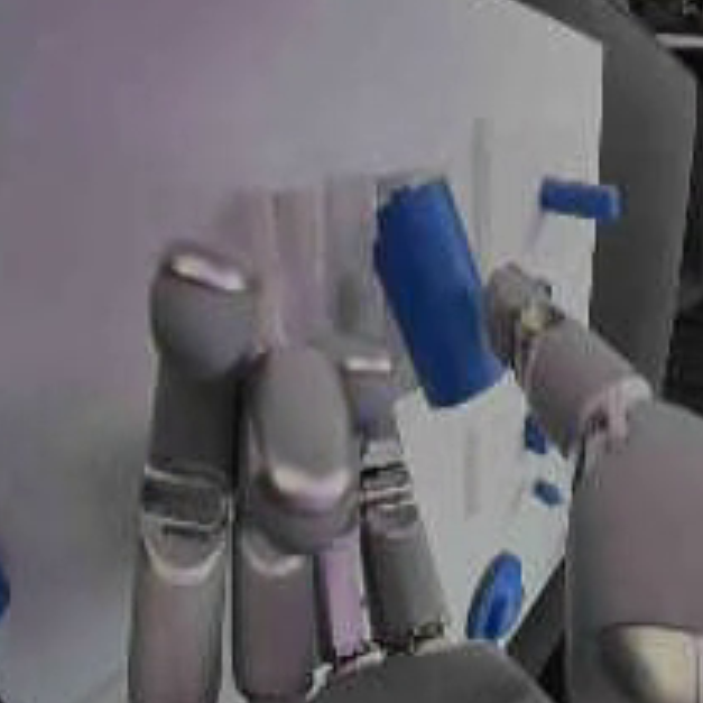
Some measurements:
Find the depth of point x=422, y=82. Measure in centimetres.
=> 16.2 cm
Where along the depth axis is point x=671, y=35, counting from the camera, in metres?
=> 0.928 m
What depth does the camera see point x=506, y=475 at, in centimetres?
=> 26.8 cm
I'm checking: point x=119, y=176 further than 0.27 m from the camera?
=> no
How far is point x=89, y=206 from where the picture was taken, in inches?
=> 4.1 in
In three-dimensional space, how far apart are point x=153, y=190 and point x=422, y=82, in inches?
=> 4.1 in
